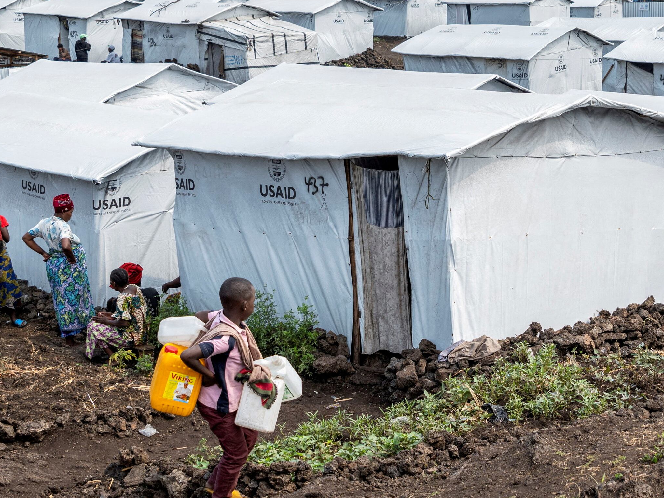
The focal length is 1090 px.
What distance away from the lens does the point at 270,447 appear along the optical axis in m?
8.17

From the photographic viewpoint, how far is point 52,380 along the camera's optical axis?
33.7 feet

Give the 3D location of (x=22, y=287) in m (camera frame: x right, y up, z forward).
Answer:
(-3.76, -0.45, 13.44)

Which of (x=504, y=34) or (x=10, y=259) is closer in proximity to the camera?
(x=10, y=259)

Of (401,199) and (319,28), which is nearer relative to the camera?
(401,199)

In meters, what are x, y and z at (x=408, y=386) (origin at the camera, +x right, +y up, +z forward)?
(0.67, -1.18, 9.52)

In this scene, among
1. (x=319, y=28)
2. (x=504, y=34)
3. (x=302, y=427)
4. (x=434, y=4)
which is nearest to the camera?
(x=302, y=427)

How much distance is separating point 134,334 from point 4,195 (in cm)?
423

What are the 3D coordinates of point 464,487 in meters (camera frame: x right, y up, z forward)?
(0.82, -1.45, 6.76)

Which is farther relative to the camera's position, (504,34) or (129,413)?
(504,34)

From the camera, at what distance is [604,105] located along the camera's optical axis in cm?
1023

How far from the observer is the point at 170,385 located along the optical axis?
6393mm

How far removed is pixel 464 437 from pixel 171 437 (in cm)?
265

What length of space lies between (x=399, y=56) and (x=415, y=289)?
29.4 meters

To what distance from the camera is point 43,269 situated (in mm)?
13768

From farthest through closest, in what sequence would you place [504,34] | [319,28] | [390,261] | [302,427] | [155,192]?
[319,28] > [504,34] > [155,192] > [390,261] > [302,427]

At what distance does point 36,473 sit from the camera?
829 centimetres

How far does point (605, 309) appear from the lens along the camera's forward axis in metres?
10.8

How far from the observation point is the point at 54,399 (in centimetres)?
969

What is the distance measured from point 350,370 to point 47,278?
4.72m

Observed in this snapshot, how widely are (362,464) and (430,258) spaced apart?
2.81 m

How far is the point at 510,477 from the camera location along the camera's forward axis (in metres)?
6.73

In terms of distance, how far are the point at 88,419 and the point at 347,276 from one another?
9.02 feet
